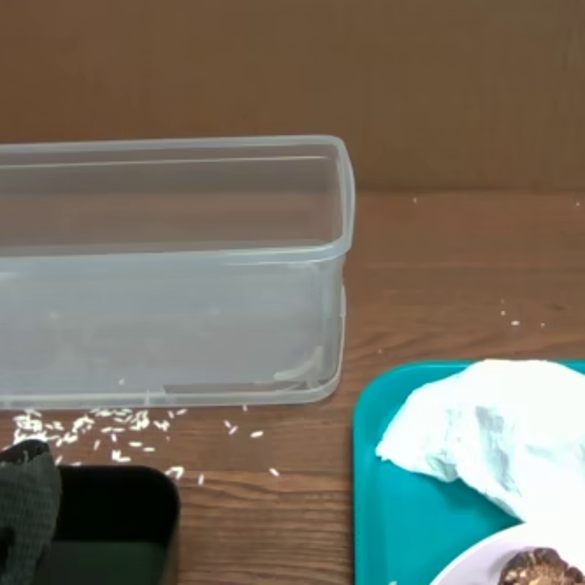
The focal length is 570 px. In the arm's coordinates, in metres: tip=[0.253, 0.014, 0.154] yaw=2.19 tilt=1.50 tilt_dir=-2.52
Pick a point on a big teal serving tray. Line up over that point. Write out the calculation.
Big teal serving tray: at (424, 517)
Where the gripper would land: below the picture
Error right in the picture: about 0.041 m
Error up in the picture: about 0.108 m
Picture right, in the arm's axes = (cos(yaw), sin(yaw)) = (cos(2.19), sin(2.19)) = (-0.580, 0.814)
Picture up, in the arm's axes = (-sin(yaw), cos(yaw)) = (-0.814, -0.580)
Move = error right * picture right + error up * picture up = 0.041 * (-0.580, 0.814) + 0.108 * (-0.814, -0.580) = (-0.112, -0.029) m
New position = tip + move = (0.253, 0.014) + (-0.112, -0.029) = (0.141, -0.015) m
Length of the move = sqrt((-0.112)^2 + (-0.029)^2) = 0.116 m
Lined up before the move (within 0.02 m)? 0.116 >= 0.02, so no
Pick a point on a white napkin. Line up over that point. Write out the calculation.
White napkin: at (517, 427)
Where the gripper would land: below the picture
Error right in the picture: about 0.084 m
Error up in the picture: about 0.126 m
Picture right, in the arm's axes = (cos(yaw), sin(yaw)) = (cos(2.19), sin(2.19)) = (-0.580, 0.814)
Picture up, in the arm's axes = (-sin(yaw), cos(yaw)) = (-0.814, -0.580)
Move = error right * picture right + error up * picture up = 0.084 * (-0.580, 0.814) + 0.126 * (-0.814, -0.580) = (-0.151, -0.005) m
New position = tip + move = (0.253, 0.014) + (-0.151, -0.005) = (0.102, 0.009) m
Length of the move = sqrt((-0.151)^2 + (-0.005)^2) = 0.151 m
Lined up before the move (within 0.02 m)? 0.151 >= 0.02, so no
